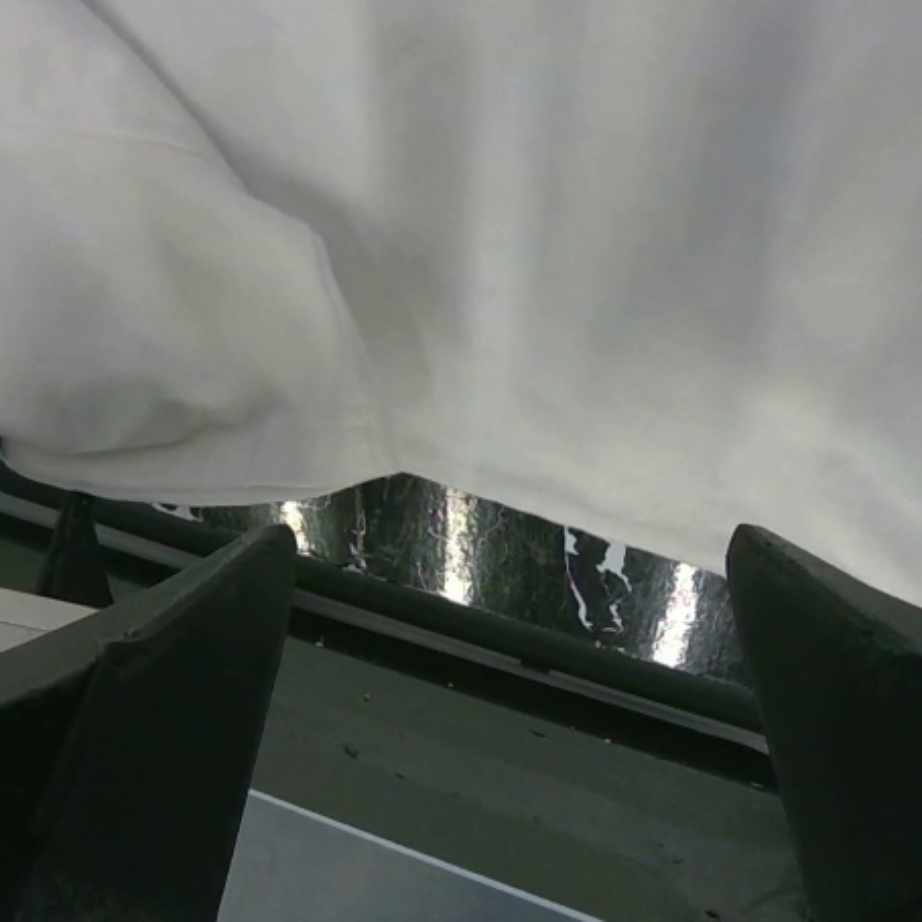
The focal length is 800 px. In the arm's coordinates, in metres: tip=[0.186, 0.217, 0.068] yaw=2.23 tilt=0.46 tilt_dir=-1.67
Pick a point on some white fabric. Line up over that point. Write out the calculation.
White fabric: pixel (709, 240)
Where the gripper would land: (590, 401)
Error right in the picture ≈ 0.024 m
Error up in the picture ≈ 0.042 m
Picture right, in the arm's axes = (cos(yaw), sin(yaw)) = (cos(2.23), sin(2.23)) = (-0.612, 0.790)
Picture up, in the arm's axes = (-sin(yaw), cos(yaw)) = (-0.790, -0.612)
Move = error right × picture right + error up × picture up = 0.024 × (-0.612, 0.790) + 0.042 × (-0.790, -0.612) = (-0.048, -0.007) m
Target = tip + move = (0.186, 0.217) + (-0.048, -0.007) = (0.138, 0.210) m
Length of the move = √((-0.048)² + (-0.007)²) = 0.049 m
Lined up already (within 0.02 m)? 0.049 ≥ 0.02, so no
